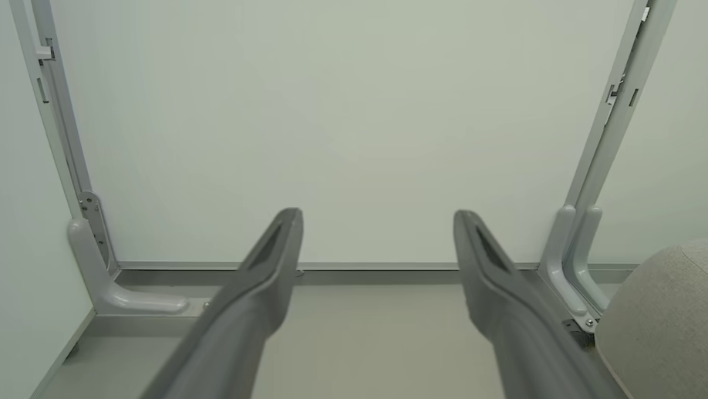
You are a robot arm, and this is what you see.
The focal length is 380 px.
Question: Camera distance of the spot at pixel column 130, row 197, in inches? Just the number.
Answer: 28.4

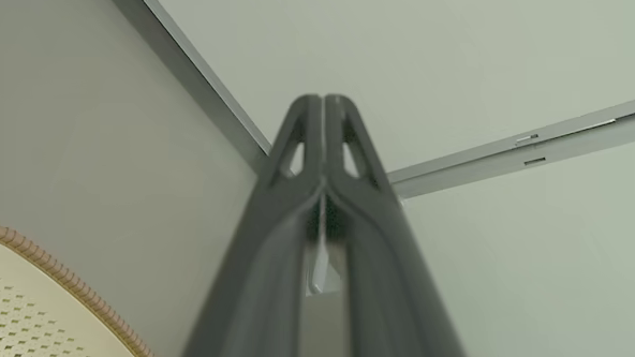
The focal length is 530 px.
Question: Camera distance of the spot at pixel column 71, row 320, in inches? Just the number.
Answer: 18.4

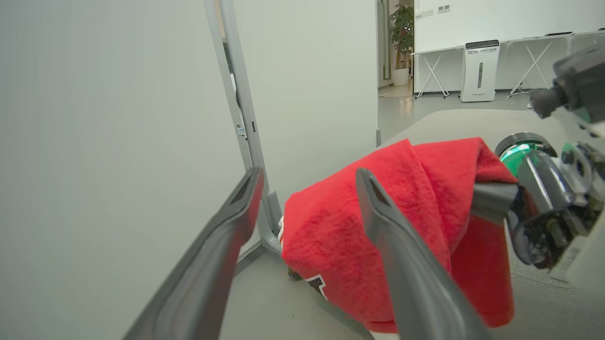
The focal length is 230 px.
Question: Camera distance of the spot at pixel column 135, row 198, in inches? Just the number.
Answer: 20.9

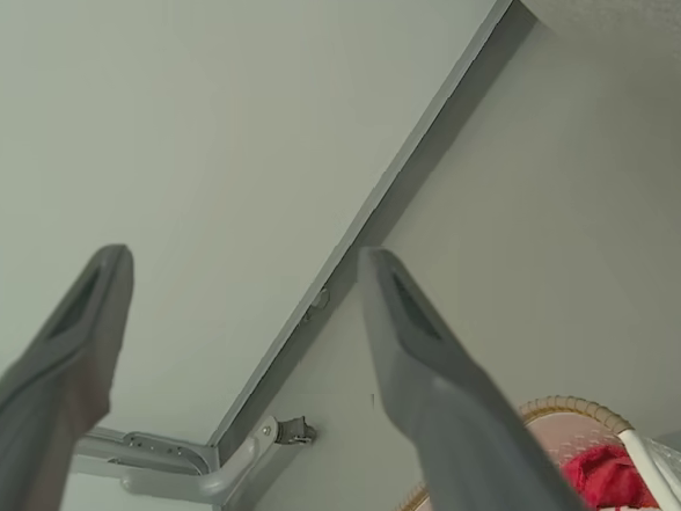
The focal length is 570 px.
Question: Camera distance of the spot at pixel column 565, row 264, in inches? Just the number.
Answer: 25.9

